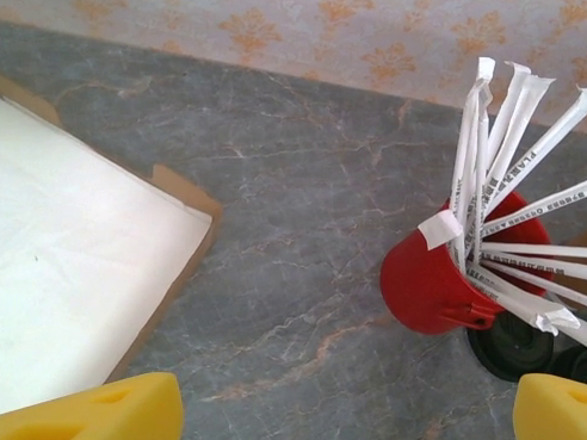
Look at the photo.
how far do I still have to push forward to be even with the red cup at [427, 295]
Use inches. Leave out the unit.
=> 9.0
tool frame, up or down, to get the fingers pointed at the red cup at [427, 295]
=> down
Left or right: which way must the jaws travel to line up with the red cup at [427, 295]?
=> right
